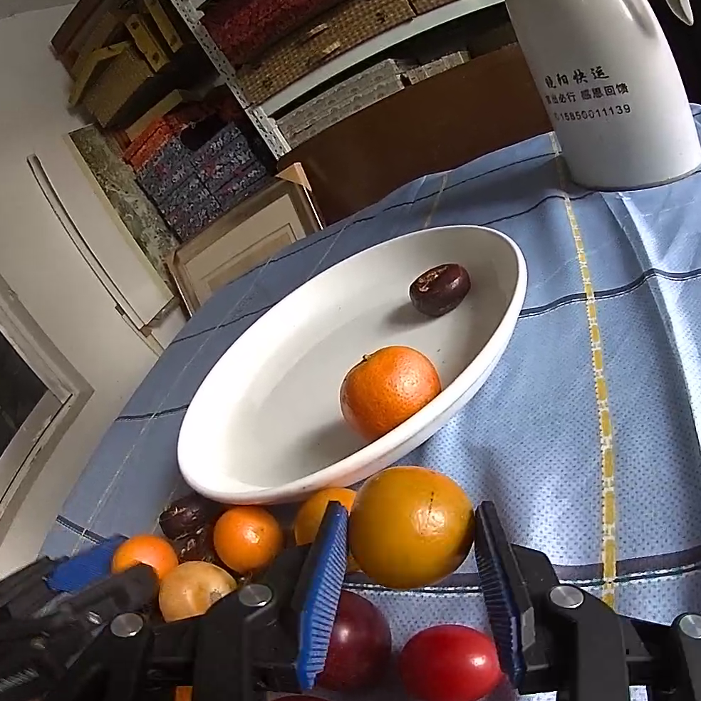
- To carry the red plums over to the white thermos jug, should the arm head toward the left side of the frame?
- No.
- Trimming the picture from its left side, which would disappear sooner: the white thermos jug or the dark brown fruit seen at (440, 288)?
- The dark brown fruit.
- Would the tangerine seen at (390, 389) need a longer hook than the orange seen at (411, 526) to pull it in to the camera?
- Yes.
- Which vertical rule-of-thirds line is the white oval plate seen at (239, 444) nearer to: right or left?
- Left.
